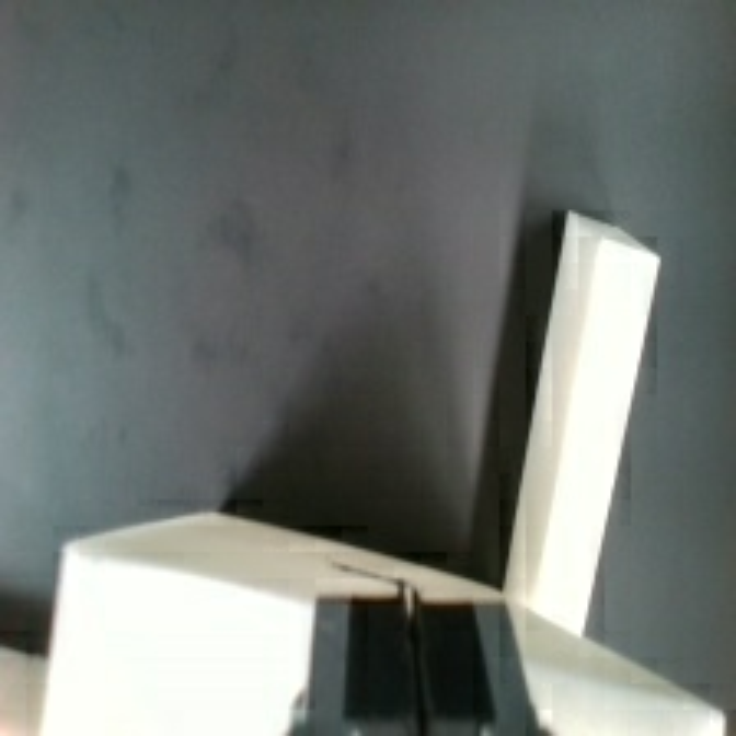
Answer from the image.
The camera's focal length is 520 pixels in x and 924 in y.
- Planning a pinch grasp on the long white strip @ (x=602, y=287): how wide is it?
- 3.3 centimeters
